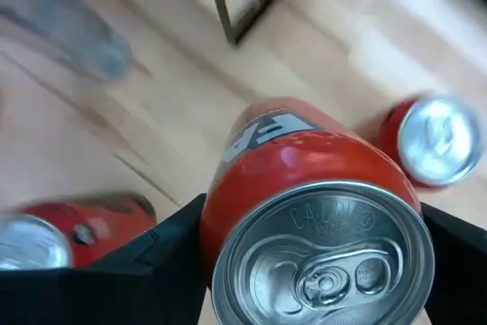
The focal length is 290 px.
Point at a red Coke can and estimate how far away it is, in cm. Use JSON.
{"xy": [429, 138], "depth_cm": 17.9}
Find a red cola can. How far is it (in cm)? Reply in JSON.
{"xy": [316, 239], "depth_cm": 6.5}
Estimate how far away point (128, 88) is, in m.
0.290
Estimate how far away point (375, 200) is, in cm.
6.4
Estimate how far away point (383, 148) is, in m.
0.192
